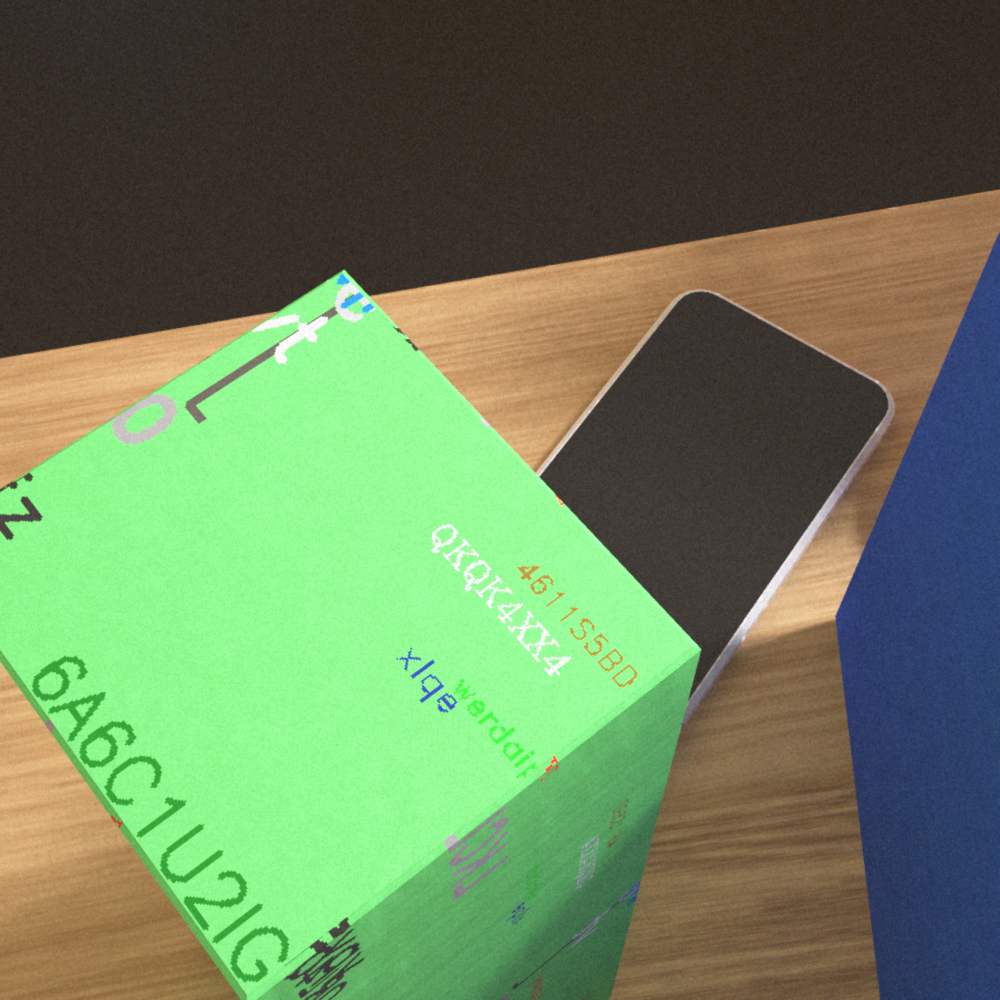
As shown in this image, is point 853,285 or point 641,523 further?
point 853,285

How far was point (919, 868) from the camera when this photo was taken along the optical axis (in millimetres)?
333

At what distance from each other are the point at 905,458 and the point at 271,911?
206 millimetres

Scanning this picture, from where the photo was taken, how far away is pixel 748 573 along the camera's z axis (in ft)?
1.356

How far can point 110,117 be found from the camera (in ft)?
5.563

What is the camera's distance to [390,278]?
5.231 feet

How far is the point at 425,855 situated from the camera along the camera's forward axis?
0.584ft

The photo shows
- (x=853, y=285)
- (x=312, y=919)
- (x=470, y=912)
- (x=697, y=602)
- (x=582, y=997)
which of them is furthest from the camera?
(x=853, y=285)

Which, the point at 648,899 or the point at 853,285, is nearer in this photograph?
the point at 648,899

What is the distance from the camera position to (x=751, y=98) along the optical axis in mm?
1701

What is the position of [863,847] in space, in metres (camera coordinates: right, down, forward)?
(0.087, 0.083, 0.385)

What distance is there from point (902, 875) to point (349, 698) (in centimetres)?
20.0

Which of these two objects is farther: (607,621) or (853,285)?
(853,285)

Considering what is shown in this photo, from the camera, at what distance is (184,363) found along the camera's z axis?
455mm

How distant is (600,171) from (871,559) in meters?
1.331

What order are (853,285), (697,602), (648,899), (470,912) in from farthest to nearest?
(853,285) → (697,602) → (648,899) → (470,912)

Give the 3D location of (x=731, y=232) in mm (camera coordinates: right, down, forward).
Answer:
(232, -268, 1618)

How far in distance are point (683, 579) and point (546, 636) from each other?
0.226 meters

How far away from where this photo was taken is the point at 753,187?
1645 millimetres

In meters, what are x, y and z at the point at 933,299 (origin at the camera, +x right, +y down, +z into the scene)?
(0.125, -0.058, 0.464)

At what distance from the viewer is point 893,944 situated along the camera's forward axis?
0.356 m

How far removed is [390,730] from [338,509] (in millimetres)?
30

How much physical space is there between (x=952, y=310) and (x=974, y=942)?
0.720 feet
